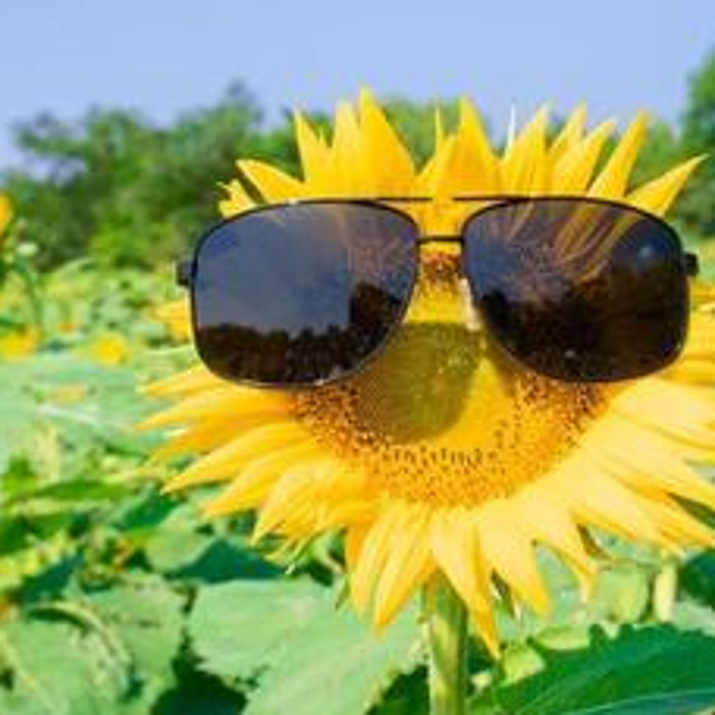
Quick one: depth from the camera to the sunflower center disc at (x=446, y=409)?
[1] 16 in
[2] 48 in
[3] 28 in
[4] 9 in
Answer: [1] 16 in
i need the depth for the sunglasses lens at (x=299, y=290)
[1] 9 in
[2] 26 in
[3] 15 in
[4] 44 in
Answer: [3] 15 in
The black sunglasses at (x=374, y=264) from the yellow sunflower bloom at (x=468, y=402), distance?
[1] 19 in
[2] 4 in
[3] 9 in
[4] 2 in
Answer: [4] 2 in
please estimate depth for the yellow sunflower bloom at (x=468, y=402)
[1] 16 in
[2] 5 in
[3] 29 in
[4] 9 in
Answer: [1] 16 in
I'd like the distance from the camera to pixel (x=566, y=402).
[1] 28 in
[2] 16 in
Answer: [2] 16 in
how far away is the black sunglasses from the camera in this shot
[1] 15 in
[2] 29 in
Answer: [1] 15 in
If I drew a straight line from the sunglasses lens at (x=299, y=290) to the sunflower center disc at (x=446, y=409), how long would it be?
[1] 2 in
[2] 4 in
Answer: [1] 2 in
